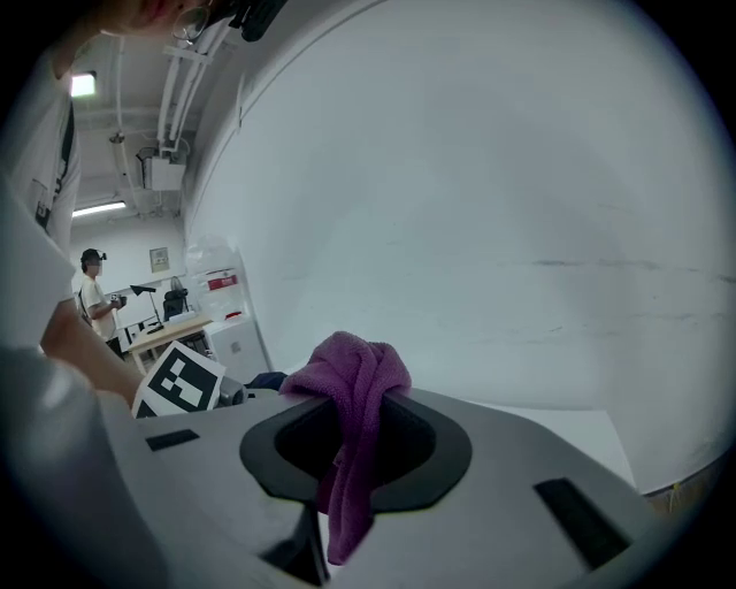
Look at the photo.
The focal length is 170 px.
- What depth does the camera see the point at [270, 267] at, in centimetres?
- Approximately 72 centimetres
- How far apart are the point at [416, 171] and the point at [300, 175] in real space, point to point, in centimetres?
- Approximately 41 centimetres
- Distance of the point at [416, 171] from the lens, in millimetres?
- Approximately 333 millimetres
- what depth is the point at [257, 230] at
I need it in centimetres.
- Approximately 74 centimetres
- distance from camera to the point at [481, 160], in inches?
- Approximately 10 inches
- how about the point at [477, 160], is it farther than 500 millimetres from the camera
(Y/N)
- N
